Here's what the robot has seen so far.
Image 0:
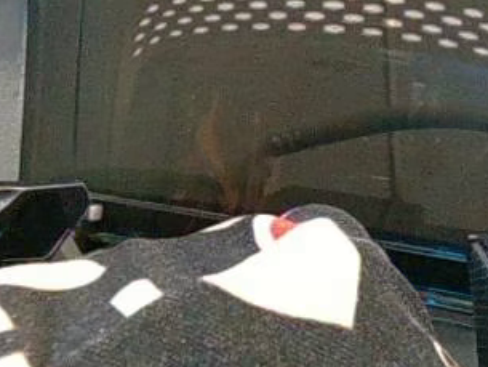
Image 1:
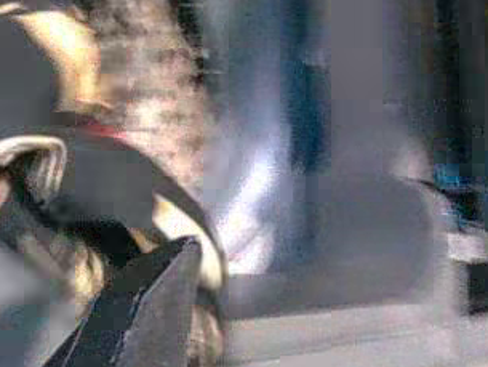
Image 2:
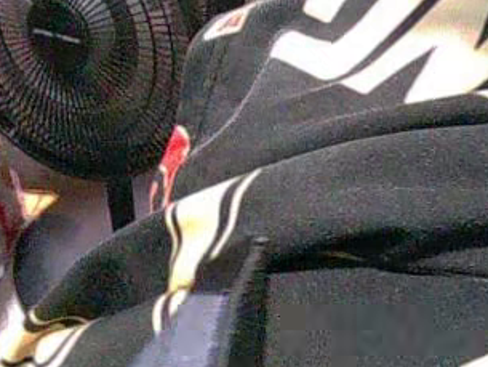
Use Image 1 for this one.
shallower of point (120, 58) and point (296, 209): point (296, 209)
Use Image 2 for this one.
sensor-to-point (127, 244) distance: 14.6 cm
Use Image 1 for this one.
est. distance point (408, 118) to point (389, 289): 10.6 cm
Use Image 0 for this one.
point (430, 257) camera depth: 35.4 cm
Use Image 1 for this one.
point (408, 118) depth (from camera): 36.3 cm
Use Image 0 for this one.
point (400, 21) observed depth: 35.0 cm
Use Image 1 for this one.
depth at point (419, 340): 30.3 cm
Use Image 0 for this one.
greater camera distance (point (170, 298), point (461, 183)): point (461, 183)
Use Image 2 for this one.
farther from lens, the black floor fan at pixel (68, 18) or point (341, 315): the black floor fan at pixel (68, 18)
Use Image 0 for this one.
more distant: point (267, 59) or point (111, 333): point (267, 59)
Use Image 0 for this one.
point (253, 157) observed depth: 40.7 cm
